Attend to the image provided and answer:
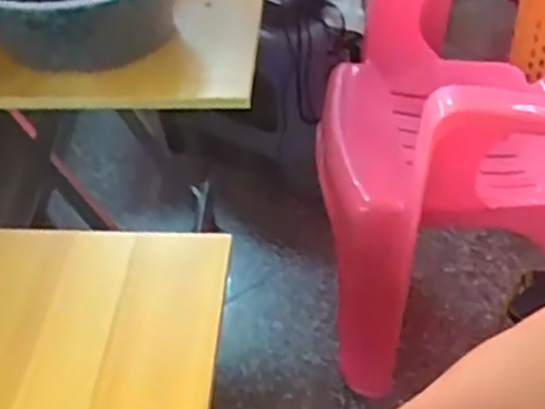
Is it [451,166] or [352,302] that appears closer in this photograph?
[451,166]

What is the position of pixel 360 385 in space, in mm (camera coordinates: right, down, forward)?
(127, 261, 1096)

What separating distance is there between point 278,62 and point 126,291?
0.857m

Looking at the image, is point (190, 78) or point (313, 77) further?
point (313, 77)

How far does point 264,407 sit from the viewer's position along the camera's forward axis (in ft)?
3.541

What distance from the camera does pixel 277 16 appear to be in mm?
1310

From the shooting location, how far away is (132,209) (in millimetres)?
1418

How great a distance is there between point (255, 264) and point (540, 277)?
2.026ft

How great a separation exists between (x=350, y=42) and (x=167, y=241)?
856mm

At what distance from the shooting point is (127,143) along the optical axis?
154.4 centimetres

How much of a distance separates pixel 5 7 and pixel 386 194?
0.494m

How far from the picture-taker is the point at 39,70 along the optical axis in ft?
2.539

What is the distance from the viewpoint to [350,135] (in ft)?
4.224

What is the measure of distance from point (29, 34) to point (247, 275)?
25.82 inches

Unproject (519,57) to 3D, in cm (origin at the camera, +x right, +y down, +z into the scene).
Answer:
(53.7, -32.0, 164.0)

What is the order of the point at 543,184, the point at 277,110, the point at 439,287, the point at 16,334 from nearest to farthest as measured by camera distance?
the point at 16,334 → the point at 543,184 → the point at 439,287 → the point at 277,110

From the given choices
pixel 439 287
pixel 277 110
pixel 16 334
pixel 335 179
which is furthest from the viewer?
pixel 277 110

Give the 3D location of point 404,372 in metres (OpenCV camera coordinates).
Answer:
(0.188, 0.239, 1.081)

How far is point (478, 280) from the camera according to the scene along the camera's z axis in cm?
122.7

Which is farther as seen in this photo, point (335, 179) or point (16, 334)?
point (335, 179)

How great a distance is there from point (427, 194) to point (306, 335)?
0.388 m

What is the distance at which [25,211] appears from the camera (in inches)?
49.71

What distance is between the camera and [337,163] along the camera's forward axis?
1.059m
